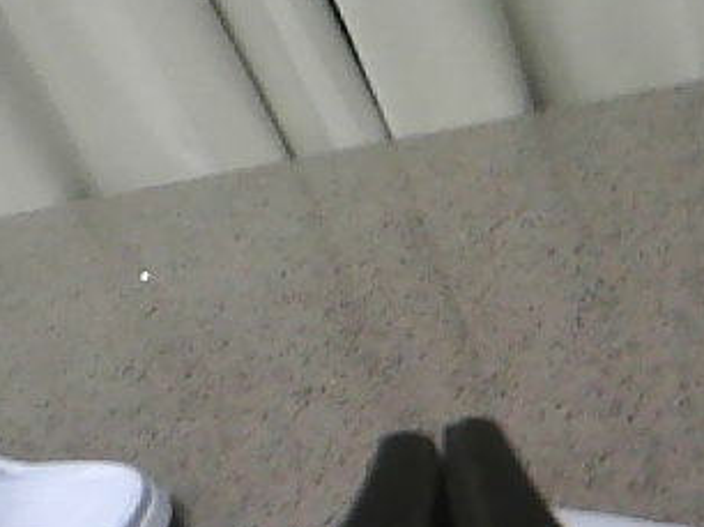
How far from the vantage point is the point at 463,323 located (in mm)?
519

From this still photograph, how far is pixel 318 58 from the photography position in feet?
2.323

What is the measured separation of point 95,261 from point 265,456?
28.3 cm

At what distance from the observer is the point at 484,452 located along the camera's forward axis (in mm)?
102

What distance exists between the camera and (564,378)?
1.503 ft

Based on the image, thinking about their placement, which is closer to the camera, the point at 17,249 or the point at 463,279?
the point at 463,279

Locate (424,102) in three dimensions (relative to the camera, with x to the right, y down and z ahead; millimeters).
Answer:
(46, -102, 705)

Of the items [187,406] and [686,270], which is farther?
[187,406]

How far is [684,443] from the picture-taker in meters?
0.403

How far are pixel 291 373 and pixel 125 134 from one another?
1.076 feet

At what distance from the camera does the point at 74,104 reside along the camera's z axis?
0.809 metres

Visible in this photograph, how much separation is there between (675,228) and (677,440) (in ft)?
0.467

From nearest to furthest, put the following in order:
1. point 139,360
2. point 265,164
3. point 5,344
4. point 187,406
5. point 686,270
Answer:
point 686,270 → point 187,406 → point 139,360 → point 5,344 → point 265,164

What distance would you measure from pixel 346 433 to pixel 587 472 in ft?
0.376

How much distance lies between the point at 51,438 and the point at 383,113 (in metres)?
0.290

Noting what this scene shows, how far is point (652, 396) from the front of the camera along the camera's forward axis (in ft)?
1.408

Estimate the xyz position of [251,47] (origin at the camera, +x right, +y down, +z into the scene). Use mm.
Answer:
(-65, -140, 729)

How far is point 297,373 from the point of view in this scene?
0.536 meters

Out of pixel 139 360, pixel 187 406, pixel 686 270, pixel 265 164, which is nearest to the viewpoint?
pixel 686 270

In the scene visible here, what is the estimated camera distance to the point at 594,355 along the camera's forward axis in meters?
0.463

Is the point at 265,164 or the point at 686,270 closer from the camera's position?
the point at 686,270

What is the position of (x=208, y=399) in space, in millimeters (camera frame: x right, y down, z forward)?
(-68, 64, 548)

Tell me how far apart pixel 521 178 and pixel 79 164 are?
1.198 feet
